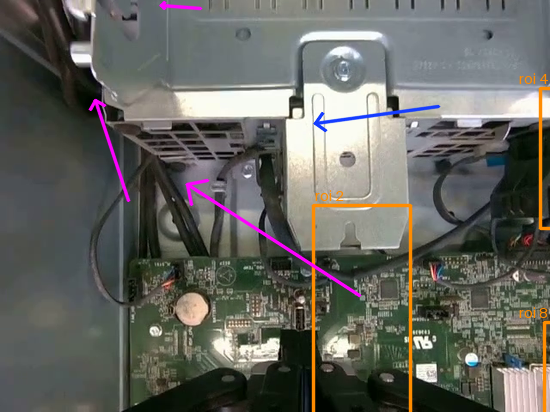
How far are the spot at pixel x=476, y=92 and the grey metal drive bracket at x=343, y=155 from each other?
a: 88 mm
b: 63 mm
b: 63 mm
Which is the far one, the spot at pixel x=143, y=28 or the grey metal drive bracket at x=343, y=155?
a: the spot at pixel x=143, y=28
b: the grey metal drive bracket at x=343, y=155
b: the grey metal drive bracket at x=343, y=155
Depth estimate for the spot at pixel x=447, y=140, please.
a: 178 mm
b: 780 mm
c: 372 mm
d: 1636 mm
a: 178 mm
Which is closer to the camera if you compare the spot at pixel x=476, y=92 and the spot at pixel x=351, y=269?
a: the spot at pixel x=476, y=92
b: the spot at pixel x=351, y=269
a: the spot at pixel x=476, y=92
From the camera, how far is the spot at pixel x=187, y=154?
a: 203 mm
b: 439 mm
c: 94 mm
a: 203 mm
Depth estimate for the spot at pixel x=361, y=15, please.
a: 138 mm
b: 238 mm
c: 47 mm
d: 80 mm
a: 138 mm
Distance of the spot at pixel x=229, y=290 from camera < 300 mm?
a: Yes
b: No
a: Yes
